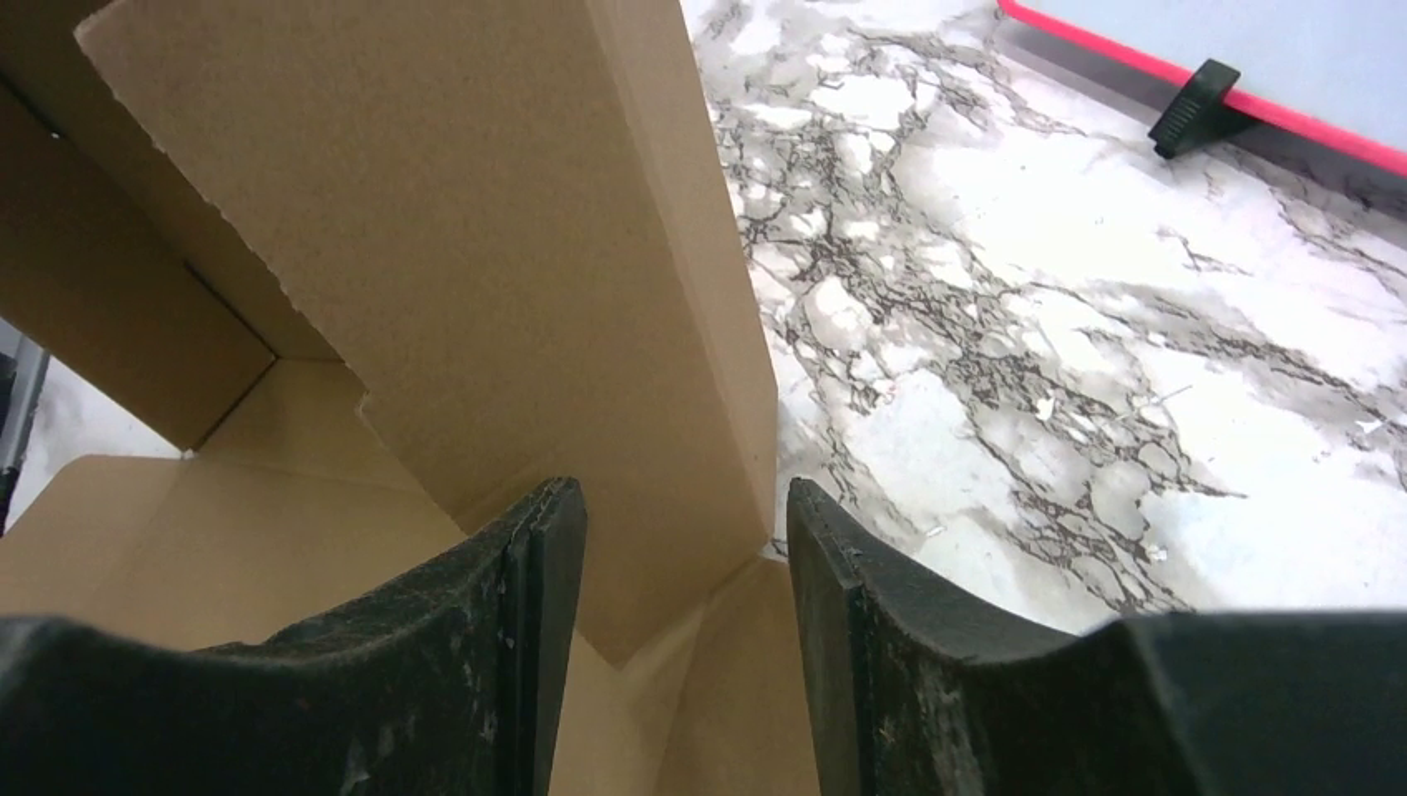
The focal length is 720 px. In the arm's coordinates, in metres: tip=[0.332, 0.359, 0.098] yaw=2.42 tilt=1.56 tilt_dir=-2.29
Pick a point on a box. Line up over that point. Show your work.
Box: at (369, 236)
Where the gripper would land: (749, 638)
Gap right in the image ≈ -0.029 m
Gap up in the image ≈ 0.005 m
Image right, in the arm's axes = (cos(yaw), sin(yaw)) = (cos(2.42), sin(2.42)) = (-0.751, 0.661)
Image up, in the arm's axes = (-sin(yaw), cos(yaw)) = (-0.661, -0.751)
Move = gap right × image right + gap up × image up = -0.029 × (-0.751, 0.661) + 0.005 × (-0.661, -0.751) = (0.018, -0.023) m
Target = tip + move = (0.332, 0.359) + (0.018, -0.023) = (0.350, 0.336) m
Distance to move = √(0.018² + (-0.023)²) = 0.029 m
Lined up already (within 0.02 m)? 0.029 ≥ 0.02, so no
